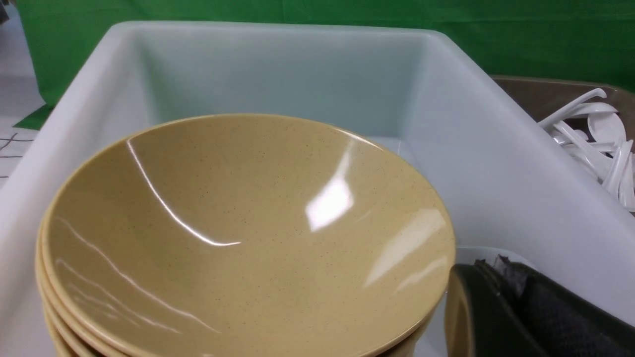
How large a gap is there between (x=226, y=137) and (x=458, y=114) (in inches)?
10.45

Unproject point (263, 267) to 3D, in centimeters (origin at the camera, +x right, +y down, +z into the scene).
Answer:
(-4.0, 6.0, 31.8)

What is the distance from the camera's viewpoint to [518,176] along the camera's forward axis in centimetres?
38.0

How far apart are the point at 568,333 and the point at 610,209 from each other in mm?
262

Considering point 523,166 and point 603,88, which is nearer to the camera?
point 523,166

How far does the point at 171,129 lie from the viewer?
0.314 metres

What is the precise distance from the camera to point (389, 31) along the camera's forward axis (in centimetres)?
54.8

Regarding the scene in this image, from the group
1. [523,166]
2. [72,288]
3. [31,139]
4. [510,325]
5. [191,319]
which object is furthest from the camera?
[31,139]

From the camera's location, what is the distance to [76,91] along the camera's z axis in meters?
0.382

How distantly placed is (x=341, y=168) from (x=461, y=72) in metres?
0.226

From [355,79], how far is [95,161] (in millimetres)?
374

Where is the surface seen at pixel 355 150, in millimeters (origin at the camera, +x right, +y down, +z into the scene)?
(27, -25, 333)

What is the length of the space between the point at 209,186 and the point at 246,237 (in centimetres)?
4.7

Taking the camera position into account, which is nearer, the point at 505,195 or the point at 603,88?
the point at 505,195

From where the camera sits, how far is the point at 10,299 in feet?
0.782

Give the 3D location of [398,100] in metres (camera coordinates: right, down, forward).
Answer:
(0.106, -0.111, 0.600)

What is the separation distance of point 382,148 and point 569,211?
142 mm

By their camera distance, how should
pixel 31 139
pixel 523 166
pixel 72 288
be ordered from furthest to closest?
pixel 31 139
pixel 523 166
pixel 72 288

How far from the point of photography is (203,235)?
32.2 centimetres

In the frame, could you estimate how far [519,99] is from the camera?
2.049ft

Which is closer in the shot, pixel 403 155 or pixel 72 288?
pixel 72 288

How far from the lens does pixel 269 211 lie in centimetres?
33.9

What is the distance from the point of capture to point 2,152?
0.551 m
